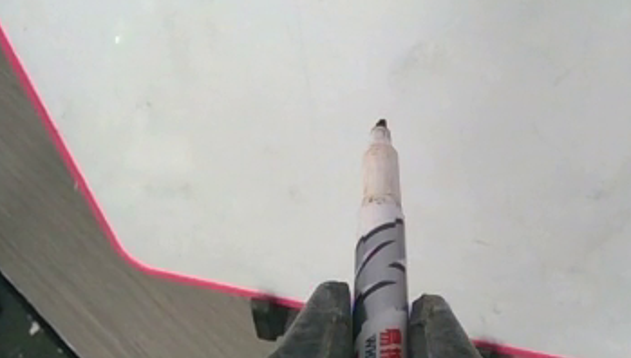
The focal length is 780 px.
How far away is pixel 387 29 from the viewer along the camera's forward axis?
0.32 metres

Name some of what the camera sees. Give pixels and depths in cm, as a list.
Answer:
- slim white marker (382,241): 14.8 cm

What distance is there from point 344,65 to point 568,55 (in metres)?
0.10

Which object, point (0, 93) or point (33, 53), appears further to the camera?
point (0, 93)

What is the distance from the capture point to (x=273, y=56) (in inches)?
14.12

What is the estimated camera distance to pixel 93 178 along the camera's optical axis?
19.41 inches

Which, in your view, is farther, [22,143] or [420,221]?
[22,143]

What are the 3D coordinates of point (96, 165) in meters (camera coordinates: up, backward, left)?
(0.007, -0.482, 0.128)

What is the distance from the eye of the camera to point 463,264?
0.40 metres

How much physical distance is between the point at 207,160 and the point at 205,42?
81mm

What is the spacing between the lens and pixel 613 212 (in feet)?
1.07

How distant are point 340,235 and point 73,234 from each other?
0.26 meters

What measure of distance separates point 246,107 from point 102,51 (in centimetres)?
8.1

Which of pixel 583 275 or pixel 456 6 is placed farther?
pixel 583 275

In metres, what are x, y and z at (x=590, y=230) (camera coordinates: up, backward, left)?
(-0.023, -0.342, -0.124)

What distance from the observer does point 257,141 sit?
0.40m

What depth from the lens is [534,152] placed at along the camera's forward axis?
327mm

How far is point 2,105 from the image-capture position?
0.64 m
